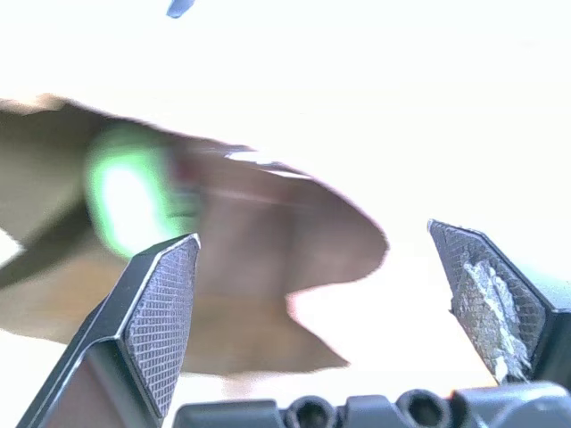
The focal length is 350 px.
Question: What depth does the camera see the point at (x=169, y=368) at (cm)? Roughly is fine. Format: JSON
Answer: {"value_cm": 8}

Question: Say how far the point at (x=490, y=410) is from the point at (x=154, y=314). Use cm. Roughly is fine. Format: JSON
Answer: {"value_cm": 6}

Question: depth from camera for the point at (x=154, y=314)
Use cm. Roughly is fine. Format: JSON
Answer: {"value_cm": 7}

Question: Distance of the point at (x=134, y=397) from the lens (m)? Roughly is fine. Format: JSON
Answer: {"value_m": 0.07}

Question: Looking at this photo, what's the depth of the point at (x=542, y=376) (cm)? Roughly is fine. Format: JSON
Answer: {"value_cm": 6}

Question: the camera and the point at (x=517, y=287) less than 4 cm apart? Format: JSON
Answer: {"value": false}

